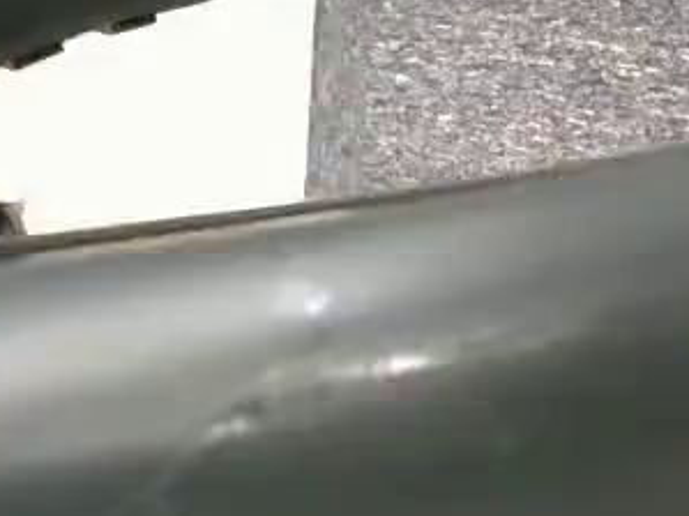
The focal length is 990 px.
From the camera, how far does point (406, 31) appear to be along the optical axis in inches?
40.88

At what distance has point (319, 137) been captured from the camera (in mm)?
1223

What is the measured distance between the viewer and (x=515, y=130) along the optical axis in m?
0.895

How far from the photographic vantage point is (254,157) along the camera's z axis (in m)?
1.262

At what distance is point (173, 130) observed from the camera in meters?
1.217
